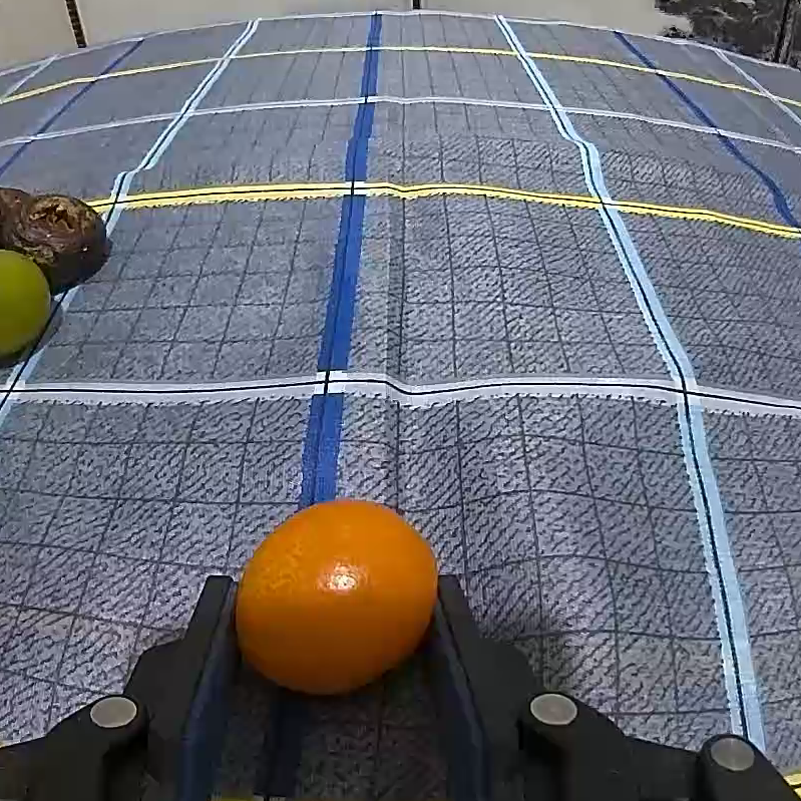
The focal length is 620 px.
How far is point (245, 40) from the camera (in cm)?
40.9
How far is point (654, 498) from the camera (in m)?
0.138
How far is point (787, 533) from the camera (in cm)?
12.6
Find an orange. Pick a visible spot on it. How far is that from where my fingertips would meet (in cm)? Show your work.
Where the fingertips would meet: at (333, 605), depth ≈ 12.9 cm
Orange: at (336, 589), depth ≈ 9.9 cm
Forward = object depth - fingertip depth = 9.9 - 12.9 = -3.0 cm
Right of the fingertips ≈ 0.0 cm
Down from the fingertips ≈ -1.1 cm
Distance = sqrt(forward^2 + right^2 + down^2) = sqrt((-3.0)^2 + 0.0^2 + (-1.1)^2) = 3.2 cm
